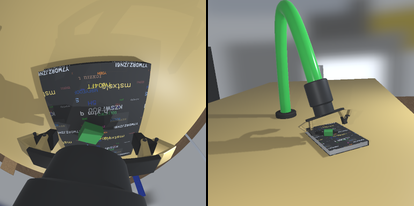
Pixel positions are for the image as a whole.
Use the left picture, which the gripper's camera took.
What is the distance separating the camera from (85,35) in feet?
0.27

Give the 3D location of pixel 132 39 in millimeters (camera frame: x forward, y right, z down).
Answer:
(89, 33, -71)

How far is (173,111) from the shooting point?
15.6 cm

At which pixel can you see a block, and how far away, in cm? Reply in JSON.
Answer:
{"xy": [90, 133], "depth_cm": 10.9}

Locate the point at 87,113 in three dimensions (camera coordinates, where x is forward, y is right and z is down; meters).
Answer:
(0.110, -0.018, 0.012)

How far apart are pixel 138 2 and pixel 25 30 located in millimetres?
135

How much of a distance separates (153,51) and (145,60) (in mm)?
16

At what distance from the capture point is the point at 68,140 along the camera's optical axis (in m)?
0.13

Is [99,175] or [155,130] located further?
[155,130]

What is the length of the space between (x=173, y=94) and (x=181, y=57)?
2.53 inches

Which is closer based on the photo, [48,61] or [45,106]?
[48,61]

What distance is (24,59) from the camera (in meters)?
0.08

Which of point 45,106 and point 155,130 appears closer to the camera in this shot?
point 45,106

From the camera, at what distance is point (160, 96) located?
0.13 meters

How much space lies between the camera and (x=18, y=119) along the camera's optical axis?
116mm

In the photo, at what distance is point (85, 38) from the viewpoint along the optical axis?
0.08 meters

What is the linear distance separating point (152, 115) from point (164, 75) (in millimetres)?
70

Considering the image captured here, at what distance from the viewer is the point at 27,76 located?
0.09 meters

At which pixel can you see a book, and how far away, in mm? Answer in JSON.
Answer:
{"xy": [97, 100], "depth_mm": 104}
